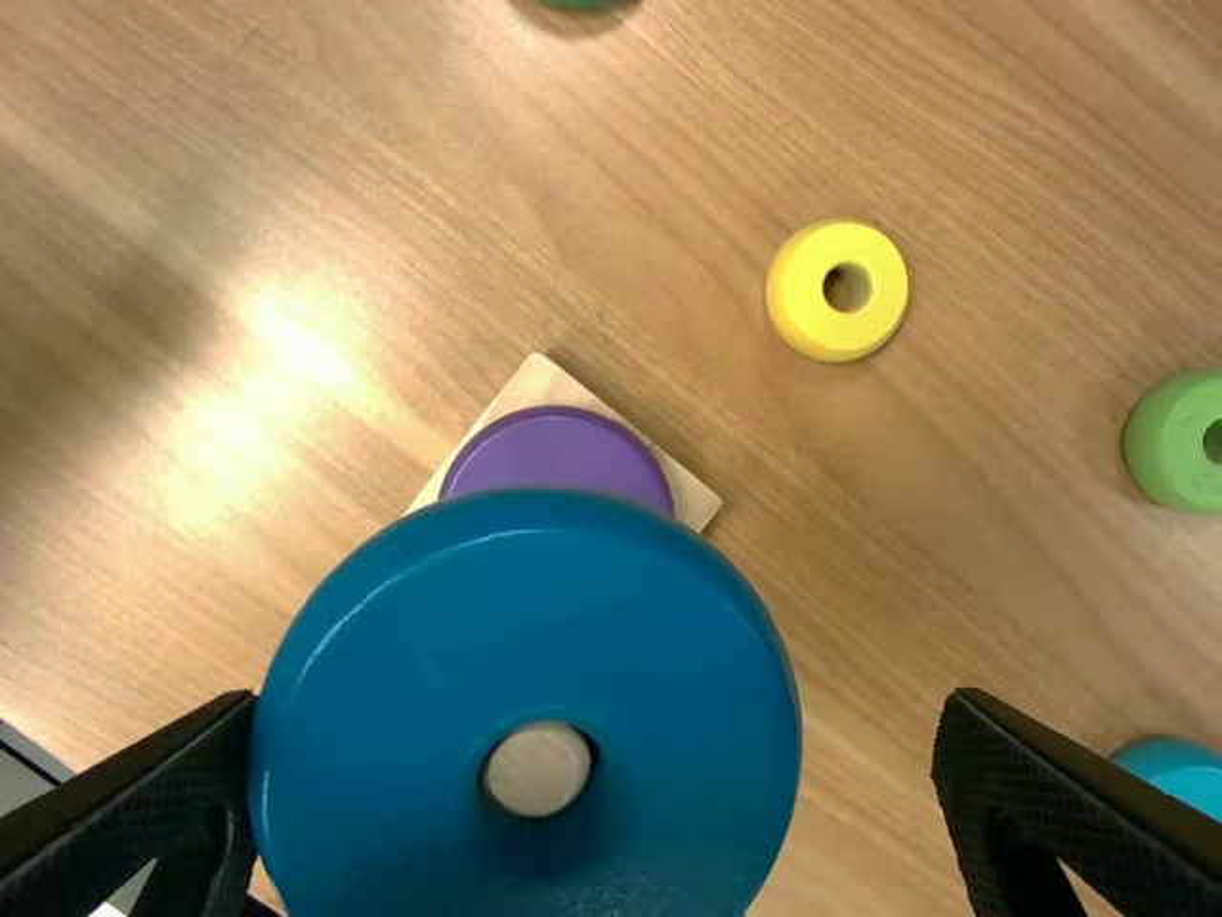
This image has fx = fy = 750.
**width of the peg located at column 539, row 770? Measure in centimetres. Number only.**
1.2

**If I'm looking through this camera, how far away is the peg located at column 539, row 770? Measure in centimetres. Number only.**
8.3

